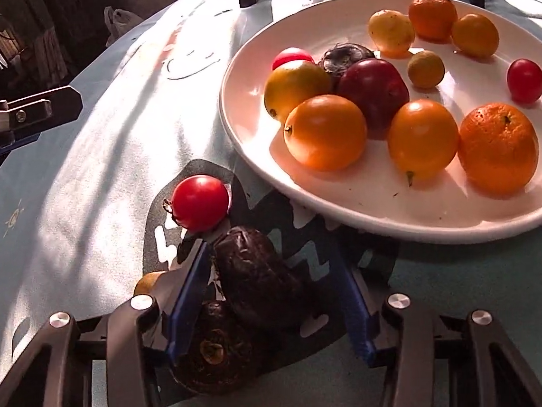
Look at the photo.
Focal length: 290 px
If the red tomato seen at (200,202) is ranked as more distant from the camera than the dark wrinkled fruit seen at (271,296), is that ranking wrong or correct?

correct

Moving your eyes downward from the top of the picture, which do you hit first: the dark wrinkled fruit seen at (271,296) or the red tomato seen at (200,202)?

the red tomato

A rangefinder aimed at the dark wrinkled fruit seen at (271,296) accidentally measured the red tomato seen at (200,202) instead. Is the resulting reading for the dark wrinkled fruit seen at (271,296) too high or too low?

too high

